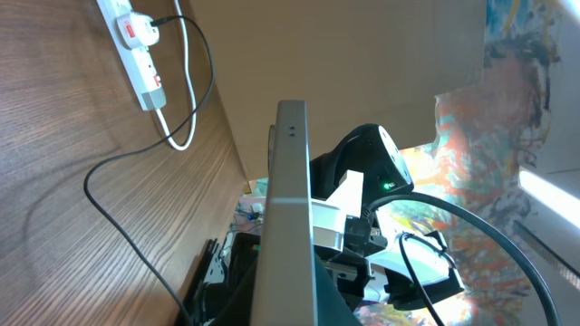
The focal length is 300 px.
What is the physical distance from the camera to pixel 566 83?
2.29m

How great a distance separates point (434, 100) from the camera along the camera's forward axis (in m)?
0.88

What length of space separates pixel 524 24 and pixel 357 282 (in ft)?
9.26

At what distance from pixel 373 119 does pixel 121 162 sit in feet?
2.34

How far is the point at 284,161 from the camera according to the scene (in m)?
0.09

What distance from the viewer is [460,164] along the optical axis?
271.5 cm

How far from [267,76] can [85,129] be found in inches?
22.88

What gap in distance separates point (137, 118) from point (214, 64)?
0.45 metres

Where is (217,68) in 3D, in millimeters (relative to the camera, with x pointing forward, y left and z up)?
(879, 220, 286)

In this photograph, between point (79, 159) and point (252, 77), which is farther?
point (252, 77)

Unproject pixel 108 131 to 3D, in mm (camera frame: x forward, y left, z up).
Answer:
(413, 258, 45)

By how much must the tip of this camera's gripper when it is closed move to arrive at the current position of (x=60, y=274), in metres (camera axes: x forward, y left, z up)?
(0.213, 0.243, -0.084)

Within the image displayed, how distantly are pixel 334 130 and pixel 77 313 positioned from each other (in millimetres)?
770

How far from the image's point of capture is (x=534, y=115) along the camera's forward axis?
244.8cm

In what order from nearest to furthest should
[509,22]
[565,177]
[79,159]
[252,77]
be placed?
[79,159], [252,77], [509,22], [565,177]

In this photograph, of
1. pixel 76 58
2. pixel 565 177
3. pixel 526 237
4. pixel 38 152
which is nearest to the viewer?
pixel 38 152

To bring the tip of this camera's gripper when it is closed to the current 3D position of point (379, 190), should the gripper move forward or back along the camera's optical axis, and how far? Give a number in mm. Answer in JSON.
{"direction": "forward", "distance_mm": 148}

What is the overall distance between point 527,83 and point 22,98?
10.018ft

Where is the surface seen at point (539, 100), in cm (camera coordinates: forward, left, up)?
(238.6, -204.7, 52.4)

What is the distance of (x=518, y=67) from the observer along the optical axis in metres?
2.30

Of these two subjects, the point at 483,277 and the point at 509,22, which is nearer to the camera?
the point at 509,22

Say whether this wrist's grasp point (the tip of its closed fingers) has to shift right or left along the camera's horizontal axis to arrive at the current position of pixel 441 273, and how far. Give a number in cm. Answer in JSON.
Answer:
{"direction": "right", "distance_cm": 21.8}

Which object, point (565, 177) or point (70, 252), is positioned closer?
point (70, 252)

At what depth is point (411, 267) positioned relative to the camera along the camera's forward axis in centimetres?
38.2

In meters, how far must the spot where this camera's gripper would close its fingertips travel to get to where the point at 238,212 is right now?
0.83

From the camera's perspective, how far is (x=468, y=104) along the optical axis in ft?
8.16

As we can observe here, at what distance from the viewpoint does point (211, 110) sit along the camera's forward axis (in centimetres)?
81.9
